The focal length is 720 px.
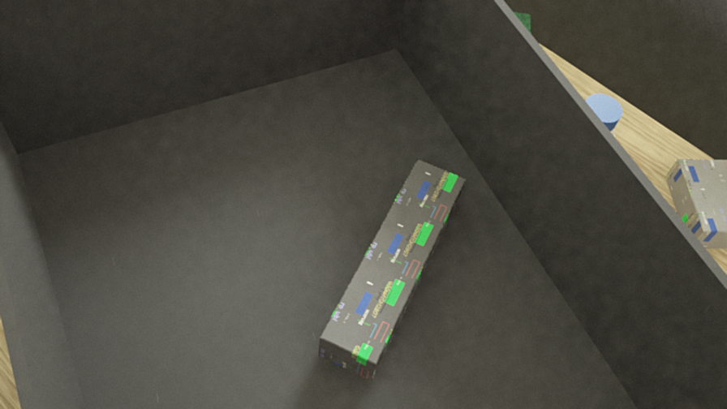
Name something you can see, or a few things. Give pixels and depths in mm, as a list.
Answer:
- box [390,271]: 577 mm

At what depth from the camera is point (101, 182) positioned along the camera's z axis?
64.3 centimetres

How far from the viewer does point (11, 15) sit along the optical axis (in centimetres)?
54.2

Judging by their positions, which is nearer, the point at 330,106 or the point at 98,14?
the point at 98,14

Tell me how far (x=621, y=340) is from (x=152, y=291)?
0.374 m

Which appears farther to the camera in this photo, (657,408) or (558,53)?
(558,53)

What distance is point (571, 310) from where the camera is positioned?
2.006 ft

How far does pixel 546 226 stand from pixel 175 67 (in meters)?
0.356

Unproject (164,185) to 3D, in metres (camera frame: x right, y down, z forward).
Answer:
(-0.178, -0.017, 0.648)

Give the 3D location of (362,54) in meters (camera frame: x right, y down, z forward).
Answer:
(-0.001, -0.156, 0.752)

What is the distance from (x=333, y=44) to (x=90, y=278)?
320 millimetres

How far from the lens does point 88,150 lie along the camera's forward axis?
2.172 ft

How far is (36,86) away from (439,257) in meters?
0.369

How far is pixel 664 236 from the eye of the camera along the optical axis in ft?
1.562

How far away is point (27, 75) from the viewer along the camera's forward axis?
1.938 ft

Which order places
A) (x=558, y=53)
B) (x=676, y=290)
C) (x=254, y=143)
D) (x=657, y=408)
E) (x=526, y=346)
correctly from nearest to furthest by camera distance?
(x=676, y=290) < (x=657, y=408) < (x=526, y=346) < (x=254, y=143) < (x=558, y=53)

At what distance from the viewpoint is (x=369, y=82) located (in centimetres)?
73.9

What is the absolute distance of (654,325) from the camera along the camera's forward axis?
51.5 centimetres
